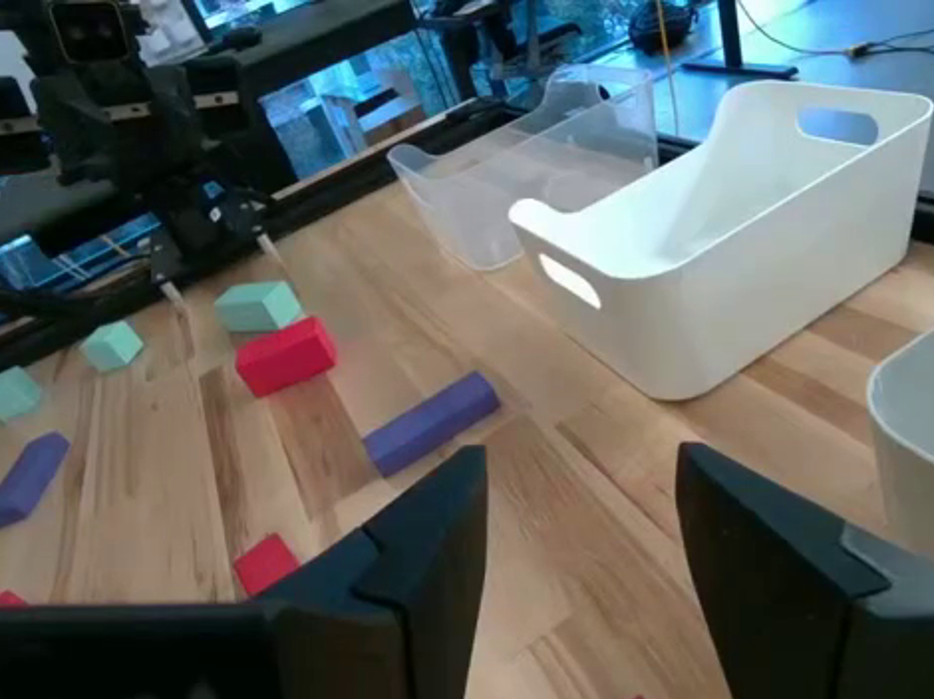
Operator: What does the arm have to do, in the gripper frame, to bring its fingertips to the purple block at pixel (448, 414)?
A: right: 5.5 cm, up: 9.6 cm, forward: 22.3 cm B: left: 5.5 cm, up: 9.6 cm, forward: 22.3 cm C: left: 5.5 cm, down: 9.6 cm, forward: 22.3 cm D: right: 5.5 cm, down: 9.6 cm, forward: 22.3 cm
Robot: C
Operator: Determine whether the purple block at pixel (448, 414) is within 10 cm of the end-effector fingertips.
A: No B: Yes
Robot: A
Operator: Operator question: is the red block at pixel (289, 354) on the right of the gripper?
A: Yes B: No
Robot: B
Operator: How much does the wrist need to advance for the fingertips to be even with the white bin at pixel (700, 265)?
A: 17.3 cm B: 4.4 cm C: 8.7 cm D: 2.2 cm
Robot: A
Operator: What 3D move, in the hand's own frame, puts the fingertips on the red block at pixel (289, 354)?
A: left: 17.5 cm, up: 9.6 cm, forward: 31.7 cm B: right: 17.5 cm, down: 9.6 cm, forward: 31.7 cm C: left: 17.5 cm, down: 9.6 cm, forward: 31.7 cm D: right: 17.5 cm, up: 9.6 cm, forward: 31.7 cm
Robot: C
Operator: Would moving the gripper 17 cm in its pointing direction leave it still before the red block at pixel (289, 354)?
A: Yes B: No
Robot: A
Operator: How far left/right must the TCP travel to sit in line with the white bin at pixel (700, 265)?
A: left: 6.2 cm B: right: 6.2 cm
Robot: B
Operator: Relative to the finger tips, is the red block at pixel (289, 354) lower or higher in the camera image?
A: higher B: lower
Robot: A
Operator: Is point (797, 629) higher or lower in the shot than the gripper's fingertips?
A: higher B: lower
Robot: B
